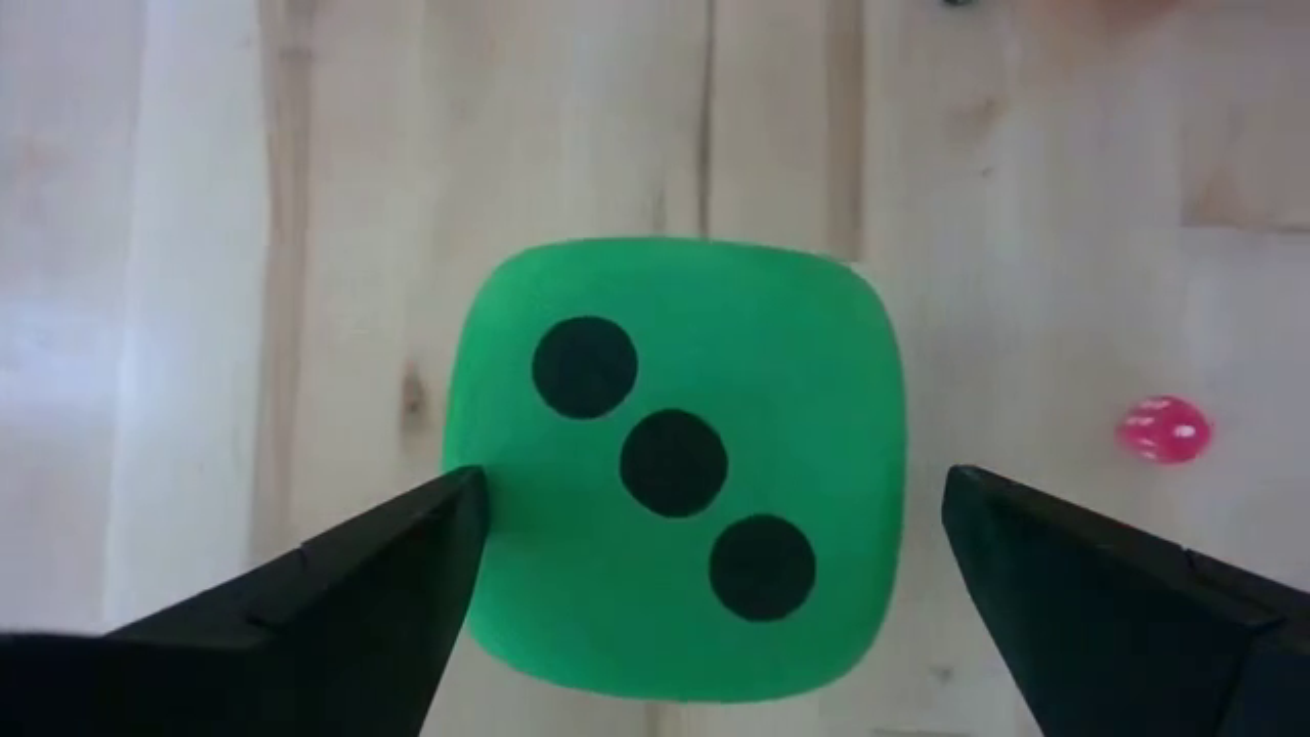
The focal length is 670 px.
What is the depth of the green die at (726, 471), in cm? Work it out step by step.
Physical size: about 7.5 cm
Edge pixels: (444, 458), (902, 480)
Size in the image = sqrt((902 - 444)^2 + (480 - 458)^2) = 459 px
Depth = focal length * physical size / size in the image = 670 * 7.5 / 459 = 10.9 cm
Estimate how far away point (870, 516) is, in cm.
10.5
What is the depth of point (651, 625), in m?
0.105
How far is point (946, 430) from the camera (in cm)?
18.2
